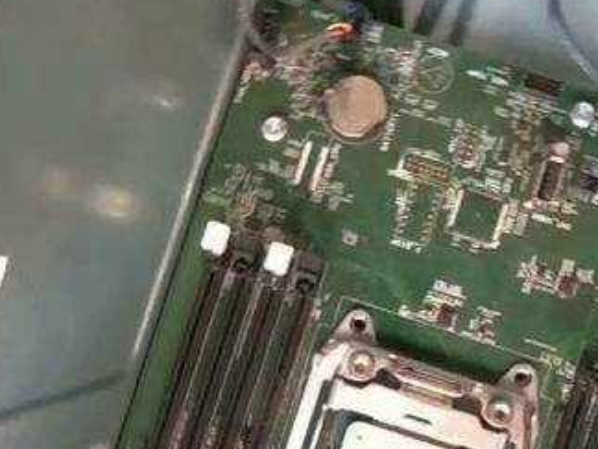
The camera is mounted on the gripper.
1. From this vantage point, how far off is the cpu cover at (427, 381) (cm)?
23.2cm
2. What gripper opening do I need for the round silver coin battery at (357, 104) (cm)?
2.1cm
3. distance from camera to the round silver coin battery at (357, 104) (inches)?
9.2in
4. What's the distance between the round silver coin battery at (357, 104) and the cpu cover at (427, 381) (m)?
0.091m
